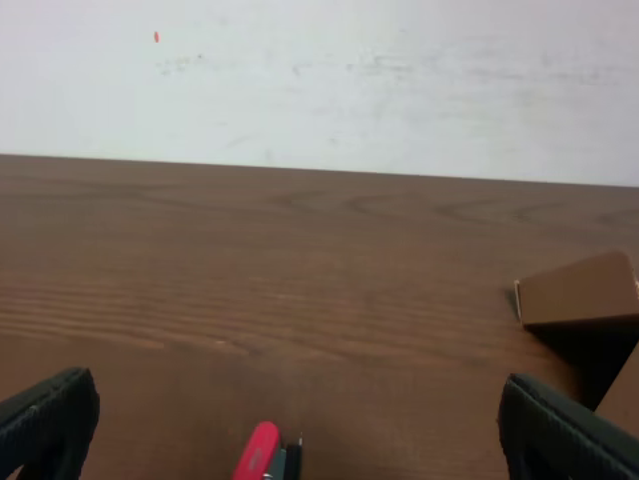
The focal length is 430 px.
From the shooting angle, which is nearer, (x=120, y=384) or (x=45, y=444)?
(x=45, y=444)

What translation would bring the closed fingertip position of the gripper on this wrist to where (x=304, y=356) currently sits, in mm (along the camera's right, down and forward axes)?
(-6, 54, 232)

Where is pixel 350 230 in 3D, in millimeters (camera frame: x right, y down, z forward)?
(34, -11, 490)

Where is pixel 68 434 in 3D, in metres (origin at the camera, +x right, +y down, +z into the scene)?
(-0.051, 0.039, 0.084)

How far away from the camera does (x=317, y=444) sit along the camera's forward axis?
26.7 cm

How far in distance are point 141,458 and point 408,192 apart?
0.44 metres

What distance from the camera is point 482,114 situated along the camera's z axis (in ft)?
1.91

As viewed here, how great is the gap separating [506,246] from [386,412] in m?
0.27

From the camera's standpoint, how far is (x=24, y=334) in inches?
12.72

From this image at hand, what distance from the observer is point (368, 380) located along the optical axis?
1.025 feet

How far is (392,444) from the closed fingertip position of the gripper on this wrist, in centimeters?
20.6

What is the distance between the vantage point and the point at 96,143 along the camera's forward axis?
60.6 centimetres

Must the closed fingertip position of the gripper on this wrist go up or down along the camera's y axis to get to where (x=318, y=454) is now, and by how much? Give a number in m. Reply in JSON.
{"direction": "down", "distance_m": 0.096}

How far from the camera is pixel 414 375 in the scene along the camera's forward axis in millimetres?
321

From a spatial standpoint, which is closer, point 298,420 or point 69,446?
point 69,446

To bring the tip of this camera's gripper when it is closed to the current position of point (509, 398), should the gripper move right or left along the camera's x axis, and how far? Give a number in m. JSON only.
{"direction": "right", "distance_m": 0.047}

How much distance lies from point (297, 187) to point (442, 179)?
0.21 m

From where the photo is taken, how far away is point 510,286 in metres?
0.42

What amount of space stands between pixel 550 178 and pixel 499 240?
0.21 m

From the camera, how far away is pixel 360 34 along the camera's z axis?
0.53 meters

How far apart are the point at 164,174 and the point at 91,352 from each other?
32.8cm

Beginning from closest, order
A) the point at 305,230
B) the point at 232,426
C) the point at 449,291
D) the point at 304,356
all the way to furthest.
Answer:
the point at 232,426 → the point at 304,356 → the point at 449,291 → the point at 305,230

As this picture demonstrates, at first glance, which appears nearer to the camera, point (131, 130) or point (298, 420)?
point (298, 420)

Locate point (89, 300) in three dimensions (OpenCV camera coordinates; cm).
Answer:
(-19.9, 5.2, 36.1)

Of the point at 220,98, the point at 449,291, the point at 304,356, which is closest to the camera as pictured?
the point at 304,356

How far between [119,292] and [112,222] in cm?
13.3

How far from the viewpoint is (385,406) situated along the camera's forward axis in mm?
296
